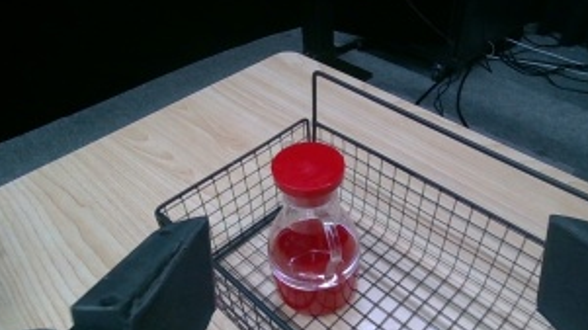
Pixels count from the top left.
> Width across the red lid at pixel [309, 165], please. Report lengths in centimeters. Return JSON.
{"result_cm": 4.0}
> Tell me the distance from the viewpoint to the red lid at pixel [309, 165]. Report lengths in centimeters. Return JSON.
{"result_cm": 24.6}
